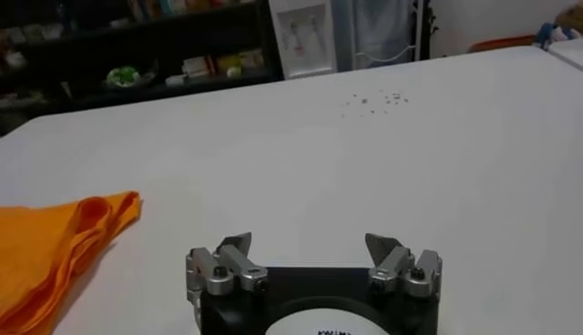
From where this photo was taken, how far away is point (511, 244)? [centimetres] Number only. 26.1
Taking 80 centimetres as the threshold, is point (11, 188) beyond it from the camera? No
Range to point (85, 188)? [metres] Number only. 0.469
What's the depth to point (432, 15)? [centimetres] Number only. 169.3
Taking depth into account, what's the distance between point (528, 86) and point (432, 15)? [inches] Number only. 59.2
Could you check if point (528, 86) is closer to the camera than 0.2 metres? No
